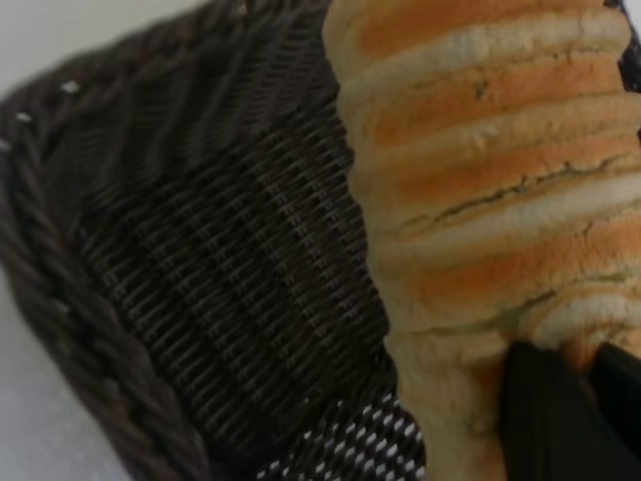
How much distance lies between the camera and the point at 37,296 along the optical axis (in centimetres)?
24.4

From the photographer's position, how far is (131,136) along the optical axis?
10.88 inches

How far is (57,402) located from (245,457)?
86 mm

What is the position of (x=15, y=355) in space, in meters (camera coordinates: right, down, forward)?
(-0.121, 0.042, 0.240)

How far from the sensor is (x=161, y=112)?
0.285m

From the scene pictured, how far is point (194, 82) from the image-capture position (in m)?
0.291

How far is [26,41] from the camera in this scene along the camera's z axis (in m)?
0.264

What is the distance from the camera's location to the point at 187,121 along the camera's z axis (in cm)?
29.4

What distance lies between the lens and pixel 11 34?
0.261 m

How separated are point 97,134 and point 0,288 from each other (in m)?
0.075

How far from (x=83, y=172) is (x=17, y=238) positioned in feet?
0.130

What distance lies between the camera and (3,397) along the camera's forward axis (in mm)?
235

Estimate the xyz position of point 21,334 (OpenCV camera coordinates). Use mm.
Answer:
(-119, 34, 242)
